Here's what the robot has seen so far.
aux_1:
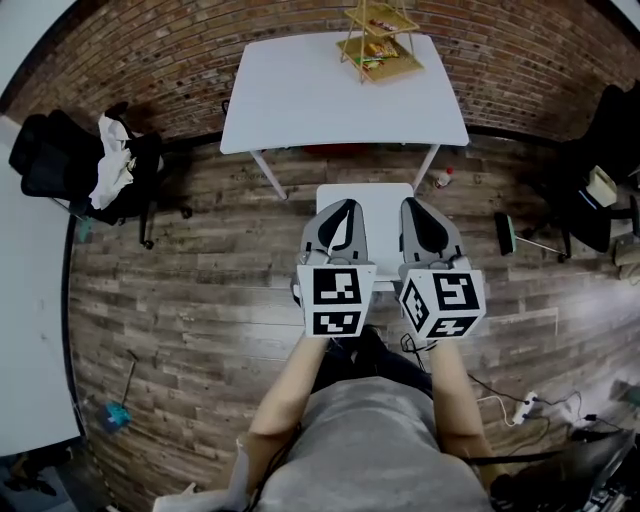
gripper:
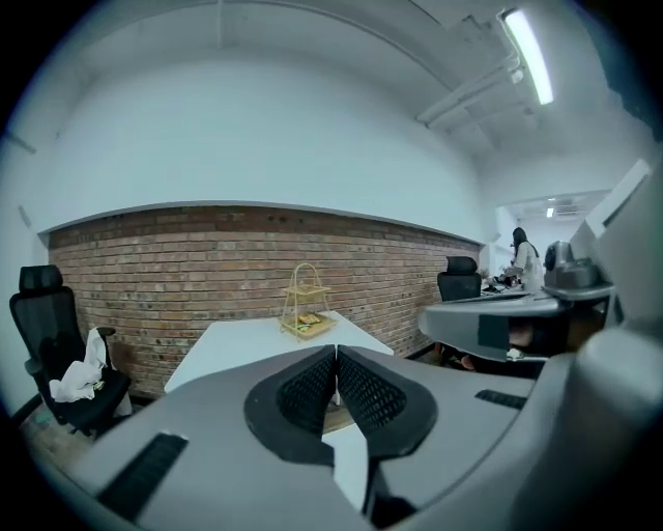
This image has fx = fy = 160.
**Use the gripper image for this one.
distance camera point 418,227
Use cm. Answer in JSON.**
{"answer_cm": 131}

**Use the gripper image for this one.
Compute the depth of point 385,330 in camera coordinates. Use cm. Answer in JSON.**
{"answer_cm": 131}

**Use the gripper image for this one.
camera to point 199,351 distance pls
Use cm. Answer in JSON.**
{"answer_cm": 49}

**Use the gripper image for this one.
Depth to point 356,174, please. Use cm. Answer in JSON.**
{"answer_cm": 99}

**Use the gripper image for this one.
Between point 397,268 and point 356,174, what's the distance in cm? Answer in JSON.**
{"answer_cm": 86}

